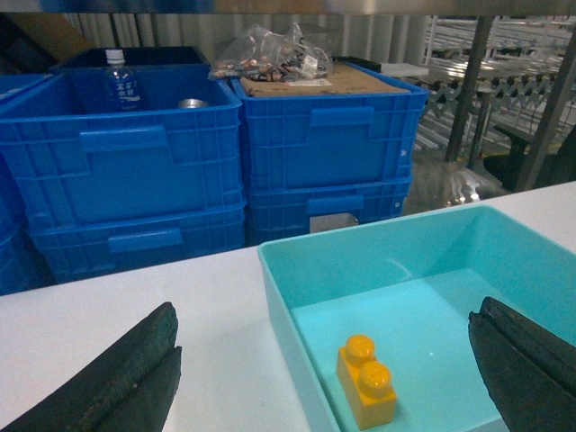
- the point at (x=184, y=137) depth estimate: 49.7cm.
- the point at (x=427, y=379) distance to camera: 35.3cm.
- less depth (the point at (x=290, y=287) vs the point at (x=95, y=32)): The point at (x=290, y=287).
